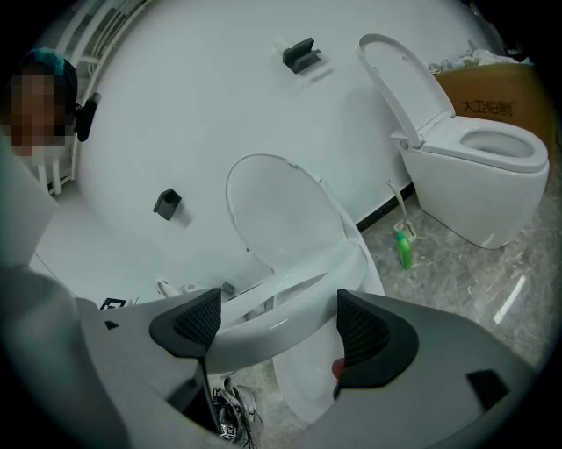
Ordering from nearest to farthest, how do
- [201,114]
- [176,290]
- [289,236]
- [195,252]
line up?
[289,236], [201,114], [176,290], [195,252]

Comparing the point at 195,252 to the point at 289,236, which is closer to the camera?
the point at 289,236

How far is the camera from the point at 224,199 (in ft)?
2.437

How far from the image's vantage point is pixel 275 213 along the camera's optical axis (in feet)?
1.421

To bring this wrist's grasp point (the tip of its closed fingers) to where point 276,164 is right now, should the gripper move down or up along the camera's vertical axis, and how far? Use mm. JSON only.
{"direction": "up", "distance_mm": 235}

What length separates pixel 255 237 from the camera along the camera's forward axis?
0.487 meters

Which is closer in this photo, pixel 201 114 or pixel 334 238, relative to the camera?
pixel 334 238

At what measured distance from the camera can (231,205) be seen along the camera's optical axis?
1.517 ft

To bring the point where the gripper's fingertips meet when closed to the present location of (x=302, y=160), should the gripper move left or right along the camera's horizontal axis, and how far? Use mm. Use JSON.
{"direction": "right", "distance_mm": 132}

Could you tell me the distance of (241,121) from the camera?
0.543m

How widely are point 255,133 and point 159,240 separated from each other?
1.112m

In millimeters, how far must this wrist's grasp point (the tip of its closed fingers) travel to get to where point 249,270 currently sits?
1002

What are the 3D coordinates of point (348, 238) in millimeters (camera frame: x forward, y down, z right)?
(405, 39, 228)

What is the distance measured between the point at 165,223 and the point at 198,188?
0.432 meters

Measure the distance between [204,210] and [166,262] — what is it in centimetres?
78.2

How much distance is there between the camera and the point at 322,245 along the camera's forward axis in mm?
429

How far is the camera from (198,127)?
542 millimetres

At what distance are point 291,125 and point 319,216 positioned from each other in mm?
489

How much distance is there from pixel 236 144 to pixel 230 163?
0.105 m

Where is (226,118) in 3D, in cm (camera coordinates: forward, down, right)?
(53.2, -53.3, -25.8)

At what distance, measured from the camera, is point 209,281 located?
3.705 ft

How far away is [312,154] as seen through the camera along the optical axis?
627 mm

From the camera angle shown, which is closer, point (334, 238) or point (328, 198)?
point (328, 198)

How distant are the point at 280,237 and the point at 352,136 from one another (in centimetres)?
64.5

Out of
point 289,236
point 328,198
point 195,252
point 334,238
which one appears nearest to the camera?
point 328,198

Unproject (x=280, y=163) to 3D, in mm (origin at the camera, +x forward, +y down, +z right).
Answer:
(367, -182, 7)

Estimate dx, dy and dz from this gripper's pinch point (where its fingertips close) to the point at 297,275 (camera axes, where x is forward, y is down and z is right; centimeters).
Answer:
(33.0, 11.7, 7.2)
